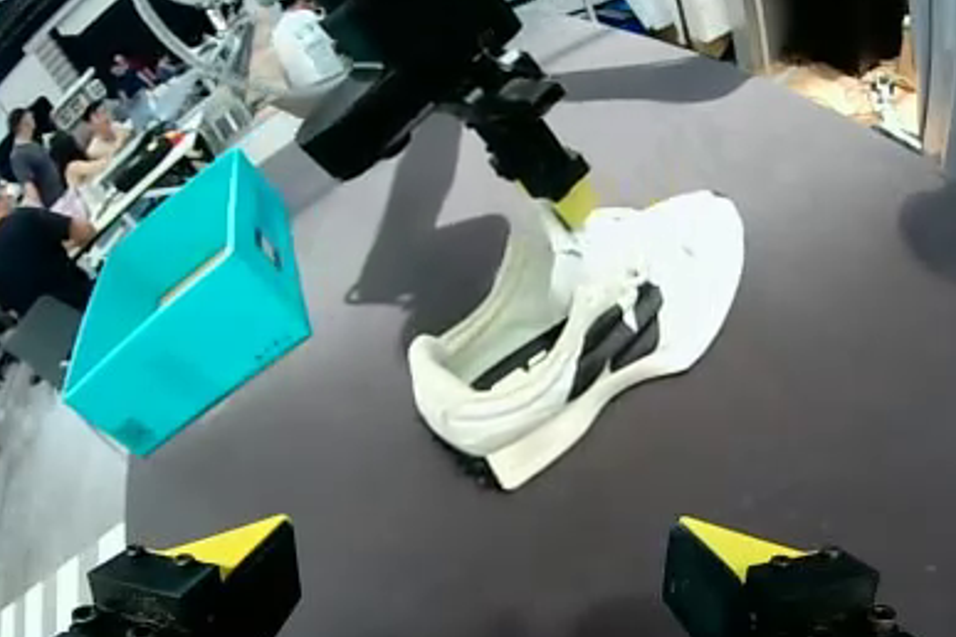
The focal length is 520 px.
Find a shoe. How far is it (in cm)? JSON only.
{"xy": [608, 304], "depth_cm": 32.6}
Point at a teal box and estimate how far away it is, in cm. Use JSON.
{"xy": [198, 302], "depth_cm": 47.5}
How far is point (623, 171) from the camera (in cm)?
53.1
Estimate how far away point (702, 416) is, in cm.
33.9
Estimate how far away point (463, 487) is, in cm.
37.9
